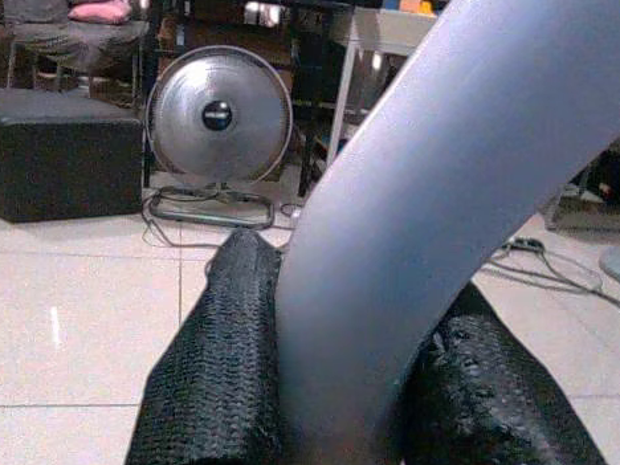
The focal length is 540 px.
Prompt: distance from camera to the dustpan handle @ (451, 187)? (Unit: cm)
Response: 6.2 cm.

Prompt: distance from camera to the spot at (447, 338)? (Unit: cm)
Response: 6.7 cm.

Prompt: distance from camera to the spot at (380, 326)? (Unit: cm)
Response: 6.5 cm.

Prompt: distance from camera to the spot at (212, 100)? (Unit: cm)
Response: 143.9 cm.

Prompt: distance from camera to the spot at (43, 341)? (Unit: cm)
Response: 97.6 cm.

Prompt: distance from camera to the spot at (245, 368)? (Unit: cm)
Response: 5.9 cm.

